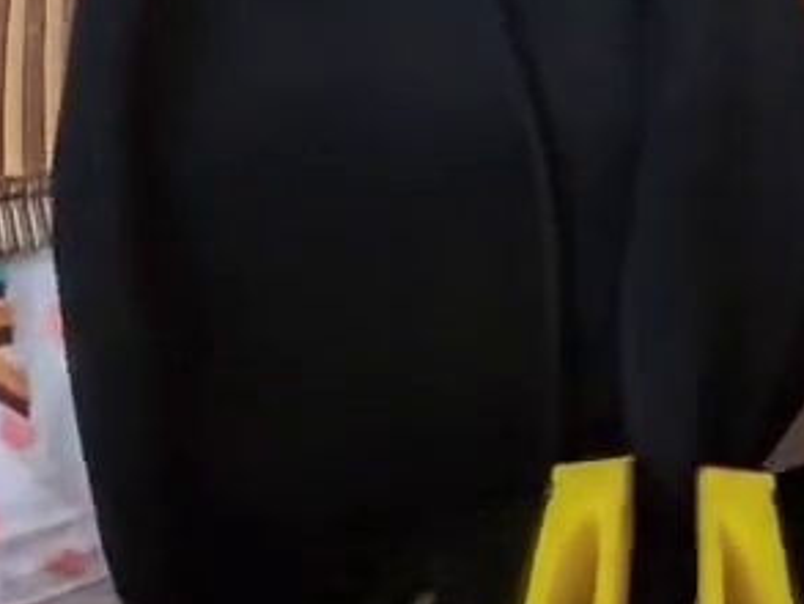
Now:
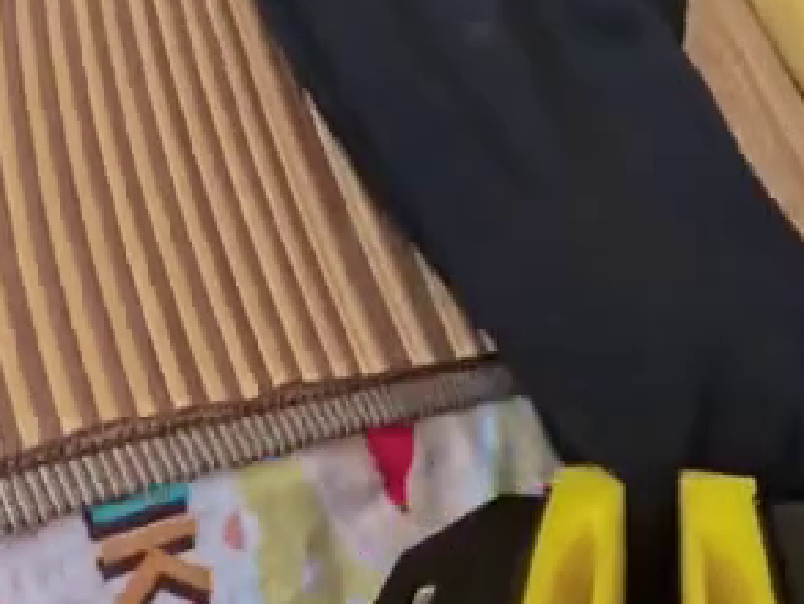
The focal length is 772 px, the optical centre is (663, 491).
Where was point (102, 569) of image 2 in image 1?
out of view
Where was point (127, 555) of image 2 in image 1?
out of view
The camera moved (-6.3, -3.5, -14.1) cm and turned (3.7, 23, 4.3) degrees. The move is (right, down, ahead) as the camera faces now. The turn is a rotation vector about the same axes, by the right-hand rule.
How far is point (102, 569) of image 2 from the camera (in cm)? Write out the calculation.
Match in image 1: out of view, so can't triangulate
Estimated depth ≈ 19.4 cm
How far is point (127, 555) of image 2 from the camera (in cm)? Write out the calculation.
Match in image 1: out of view, so can't triangulate
Estimated depth ≈ 20.0 cm
